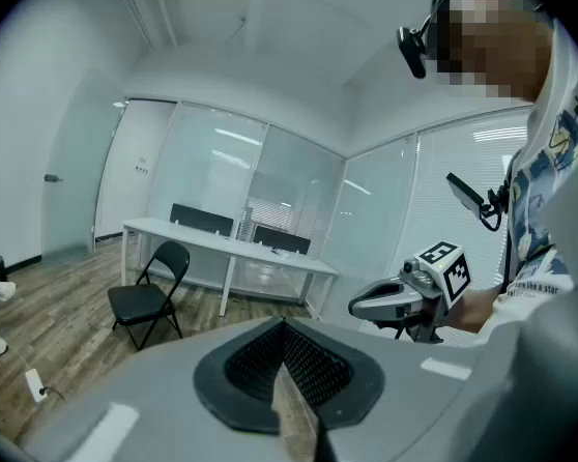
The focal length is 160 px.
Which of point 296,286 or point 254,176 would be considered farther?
point 296,286

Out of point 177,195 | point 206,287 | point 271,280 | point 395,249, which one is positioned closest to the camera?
point 395,249

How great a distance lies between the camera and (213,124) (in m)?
1.63

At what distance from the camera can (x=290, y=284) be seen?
2.33m

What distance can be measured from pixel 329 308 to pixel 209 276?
1559mm

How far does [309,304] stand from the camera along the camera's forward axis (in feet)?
6.99

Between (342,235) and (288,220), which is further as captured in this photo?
(288,220)

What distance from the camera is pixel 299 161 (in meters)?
2.12

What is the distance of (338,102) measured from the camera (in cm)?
223.8

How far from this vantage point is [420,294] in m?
0.19

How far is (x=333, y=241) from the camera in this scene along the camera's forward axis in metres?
2.01

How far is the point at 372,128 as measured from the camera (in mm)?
1761

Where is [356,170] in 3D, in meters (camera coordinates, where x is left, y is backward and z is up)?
(-0.850, -1.838, 0.765)

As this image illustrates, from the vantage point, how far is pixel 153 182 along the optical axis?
1450 mm

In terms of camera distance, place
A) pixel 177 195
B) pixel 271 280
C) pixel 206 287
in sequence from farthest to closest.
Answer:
pixel 271 280 → pixel 206 287 → pixel 177 195

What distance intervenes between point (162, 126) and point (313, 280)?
285.8 cm

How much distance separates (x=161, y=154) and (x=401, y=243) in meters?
2.60

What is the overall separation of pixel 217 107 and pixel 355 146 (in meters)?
1.95

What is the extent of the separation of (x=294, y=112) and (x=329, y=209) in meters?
1.55

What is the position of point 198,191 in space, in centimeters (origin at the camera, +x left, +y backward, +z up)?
(106.9, -167.6, 48.9)

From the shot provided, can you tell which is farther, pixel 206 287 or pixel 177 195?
pixel 206 287

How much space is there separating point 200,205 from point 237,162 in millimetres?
703

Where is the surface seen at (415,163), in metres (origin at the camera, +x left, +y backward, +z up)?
(-1.028, -1.038, 0.563)
